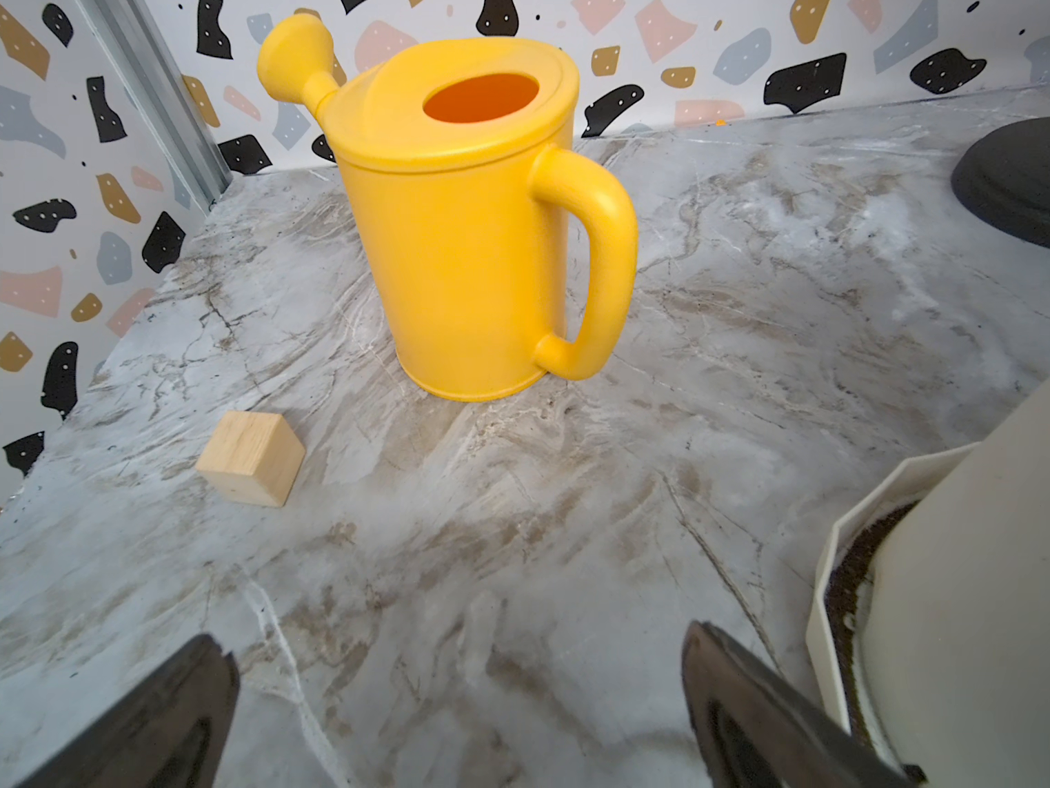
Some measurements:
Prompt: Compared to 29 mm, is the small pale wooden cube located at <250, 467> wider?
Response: Yes

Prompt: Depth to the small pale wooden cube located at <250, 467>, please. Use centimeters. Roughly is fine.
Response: 20 cm

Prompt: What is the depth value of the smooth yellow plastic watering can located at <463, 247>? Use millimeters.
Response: 171 mm

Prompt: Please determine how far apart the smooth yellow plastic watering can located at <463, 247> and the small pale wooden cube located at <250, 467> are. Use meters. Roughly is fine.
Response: 0.12 m

